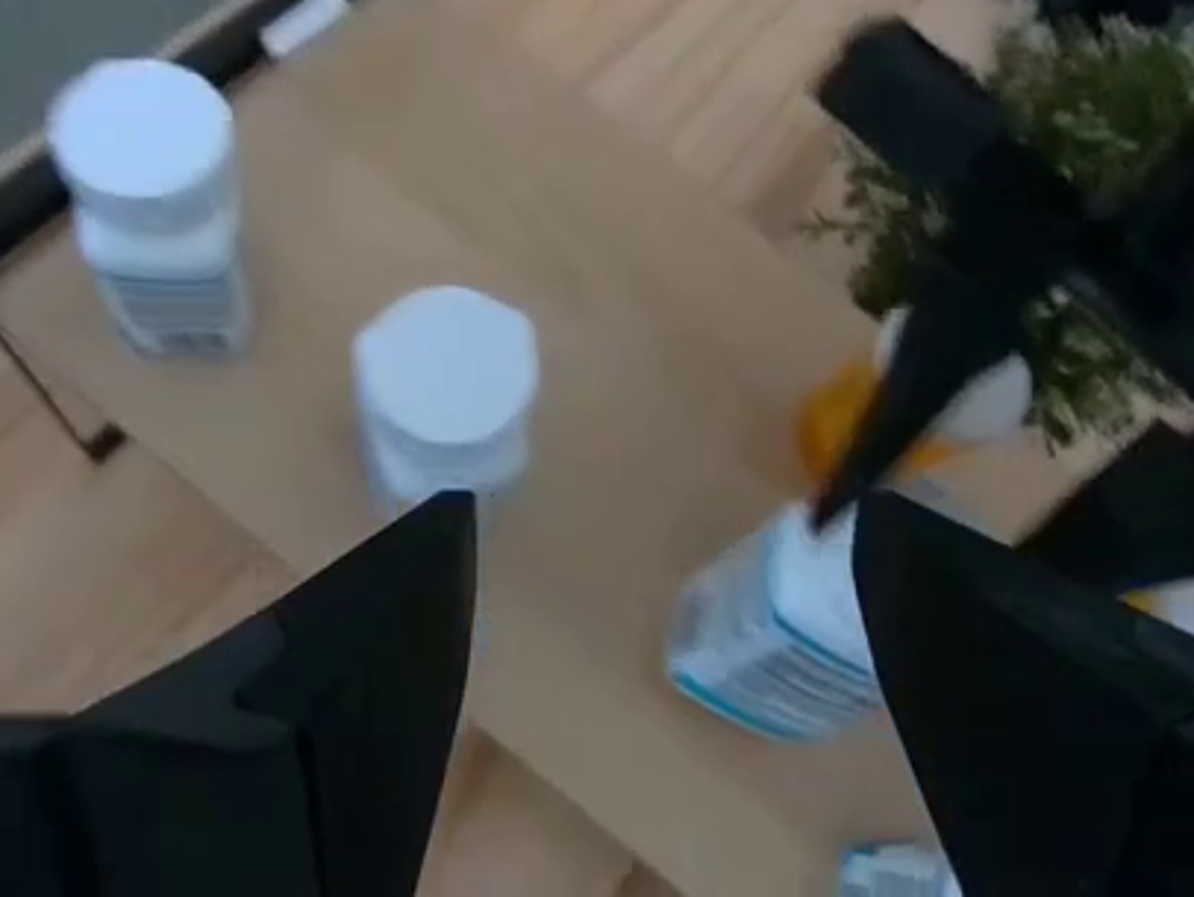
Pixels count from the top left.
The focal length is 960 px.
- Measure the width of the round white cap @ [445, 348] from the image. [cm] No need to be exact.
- approximately 4 centimeters
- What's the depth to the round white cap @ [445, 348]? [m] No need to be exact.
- approximately 0.22 meters
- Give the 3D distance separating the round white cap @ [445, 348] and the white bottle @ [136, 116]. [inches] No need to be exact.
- approximately 4 inches
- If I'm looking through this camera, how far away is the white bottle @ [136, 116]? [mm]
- approximately 223 millimeters
